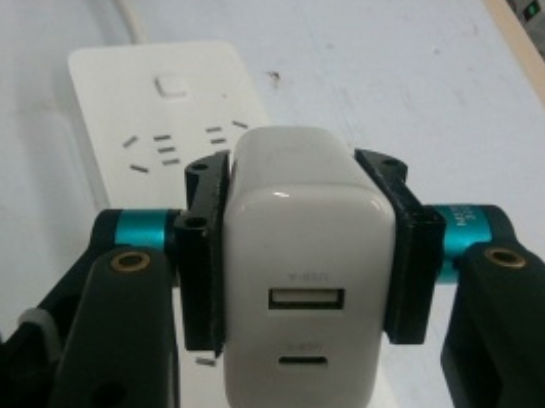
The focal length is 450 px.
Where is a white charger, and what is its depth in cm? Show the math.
Pixel: (308, 277)
Endpoints: (223, 275), (389, 278)
Apparent size = √((389 - 223)² + (278 - 275)²) = 166 px
Physical size ≈ 3.3 cm
Depth = focal length · physical size / apparent size = 450 · 3.3 / 166 = 8.9 cm
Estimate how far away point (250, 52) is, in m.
0.280
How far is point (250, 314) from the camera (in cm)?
8.9
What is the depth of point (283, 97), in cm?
27.4
